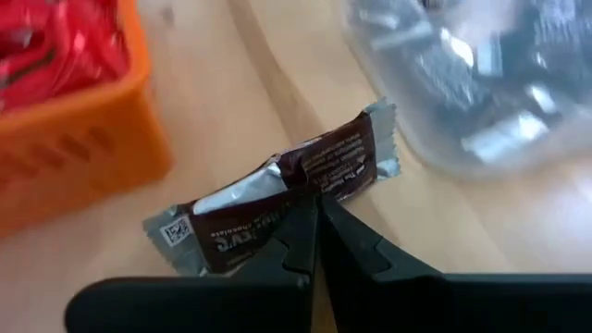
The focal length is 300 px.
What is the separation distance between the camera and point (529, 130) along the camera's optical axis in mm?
110

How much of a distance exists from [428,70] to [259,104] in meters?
0.07

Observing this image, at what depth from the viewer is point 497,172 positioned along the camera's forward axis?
0.388ft

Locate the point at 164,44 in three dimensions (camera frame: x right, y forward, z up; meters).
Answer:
(-0.069, 0.159, 0.064)

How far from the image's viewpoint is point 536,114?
0.11 m

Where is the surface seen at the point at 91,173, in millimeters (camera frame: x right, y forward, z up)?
(-64, 94, -2)

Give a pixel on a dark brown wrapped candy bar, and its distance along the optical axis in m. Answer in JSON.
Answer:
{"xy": [288, 200], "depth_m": 0.100}

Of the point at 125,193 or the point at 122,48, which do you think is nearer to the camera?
the point at 122,48

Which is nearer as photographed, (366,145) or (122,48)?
(122,48)

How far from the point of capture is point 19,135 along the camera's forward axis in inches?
2.66

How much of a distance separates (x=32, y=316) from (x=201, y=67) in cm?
11.8

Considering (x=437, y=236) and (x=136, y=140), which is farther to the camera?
(x=437, y=236)

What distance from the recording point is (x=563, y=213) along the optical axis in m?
0.11

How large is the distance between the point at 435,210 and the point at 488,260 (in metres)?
0.02

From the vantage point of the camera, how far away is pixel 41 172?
0.08m

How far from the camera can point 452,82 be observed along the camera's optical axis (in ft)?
0.40

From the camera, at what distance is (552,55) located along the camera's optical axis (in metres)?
0.13

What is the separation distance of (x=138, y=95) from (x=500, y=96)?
0.12 metres
